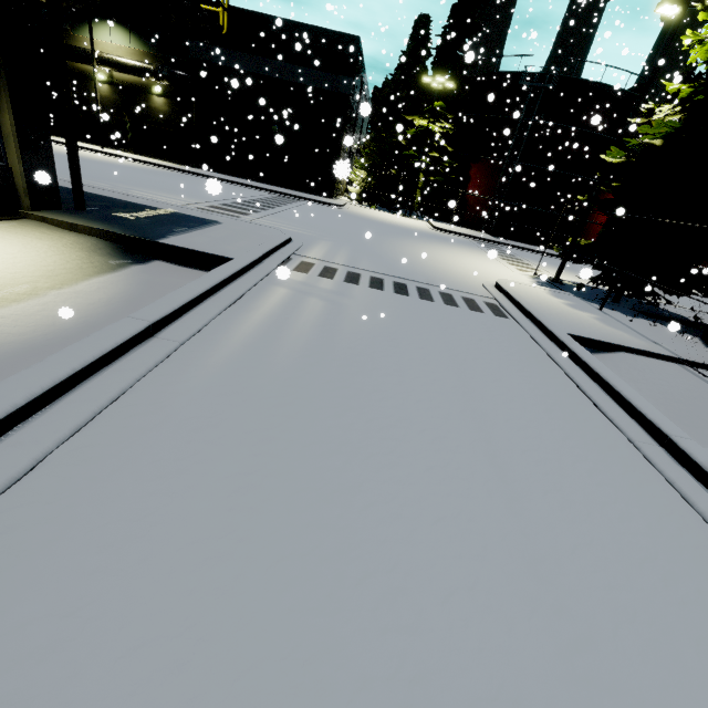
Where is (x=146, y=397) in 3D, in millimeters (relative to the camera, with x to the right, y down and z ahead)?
(-2251, 474, 3842)

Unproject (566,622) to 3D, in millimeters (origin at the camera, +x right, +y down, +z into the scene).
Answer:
(1574, 1983, 2617)

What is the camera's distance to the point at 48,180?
4.02 m

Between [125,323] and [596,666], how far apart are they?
5.64 meters

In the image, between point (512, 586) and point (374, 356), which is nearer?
point (512, 586)

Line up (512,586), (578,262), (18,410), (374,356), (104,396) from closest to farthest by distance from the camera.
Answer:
(512,586), (18,410), (104,396), (374,356), (578,262)

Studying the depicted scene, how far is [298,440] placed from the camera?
12.2ft

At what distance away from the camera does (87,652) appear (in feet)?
6.36

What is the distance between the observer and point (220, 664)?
2002 millimetres

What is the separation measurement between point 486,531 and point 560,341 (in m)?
6.18

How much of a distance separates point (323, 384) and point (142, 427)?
215 centimetres

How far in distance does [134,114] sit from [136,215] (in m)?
26.6

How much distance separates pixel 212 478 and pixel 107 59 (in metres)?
36.3

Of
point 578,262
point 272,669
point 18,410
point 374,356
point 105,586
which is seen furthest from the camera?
point 578,262

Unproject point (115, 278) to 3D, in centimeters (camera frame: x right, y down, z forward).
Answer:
(-467, -148, 693)

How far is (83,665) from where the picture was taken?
189 cm

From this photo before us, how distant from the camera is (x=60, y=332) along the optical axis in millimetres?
4984

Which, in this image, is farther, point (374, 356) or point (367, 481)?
point (374, 356)

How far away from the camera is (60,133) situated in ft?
97.3

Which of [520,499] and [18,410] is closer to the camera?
[18,410]

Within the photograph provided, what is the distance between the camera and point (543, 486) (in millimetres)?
3879

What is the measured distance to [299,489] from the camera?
3.18 meters

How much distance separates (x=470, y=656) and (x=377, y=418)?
2.41 m
